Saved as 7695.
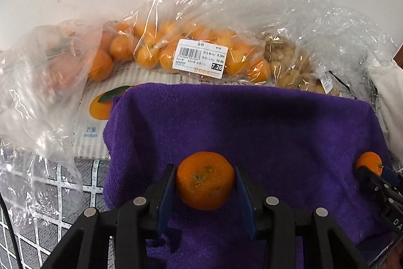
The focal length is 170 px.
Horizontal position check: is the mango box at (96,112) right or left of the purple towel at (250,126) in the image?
left
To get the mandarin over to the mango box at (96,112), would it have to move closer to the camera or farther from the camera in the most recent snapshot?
farther
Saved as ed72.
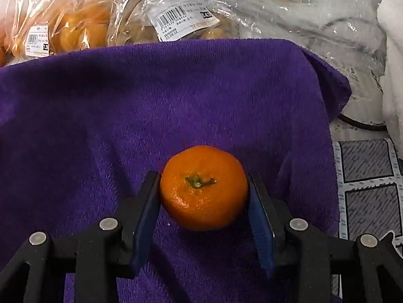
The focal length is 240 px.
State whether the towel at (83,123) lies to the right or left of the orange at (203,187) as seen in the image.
left
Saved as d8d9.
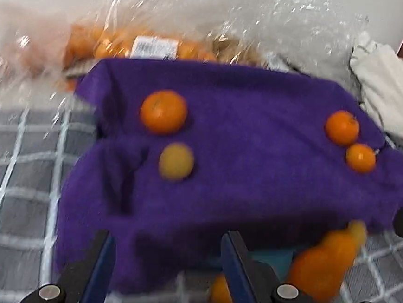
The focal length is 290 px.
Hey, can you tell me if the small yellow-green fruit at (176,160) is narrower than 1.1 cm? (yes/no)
No.
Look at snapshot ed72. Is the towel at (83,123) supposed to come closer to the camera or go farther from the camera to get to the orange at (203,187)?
closer
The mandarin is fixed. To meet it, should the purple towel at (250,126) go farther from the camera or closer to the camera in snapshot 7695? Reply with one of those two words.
closer
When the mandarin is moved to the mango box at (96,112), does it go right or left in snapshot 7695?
left
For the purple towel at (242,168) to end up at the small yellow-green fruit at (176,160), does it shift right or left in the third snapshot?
left
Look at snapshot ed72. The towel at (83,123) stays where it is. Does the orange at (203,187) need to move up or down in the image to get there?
up
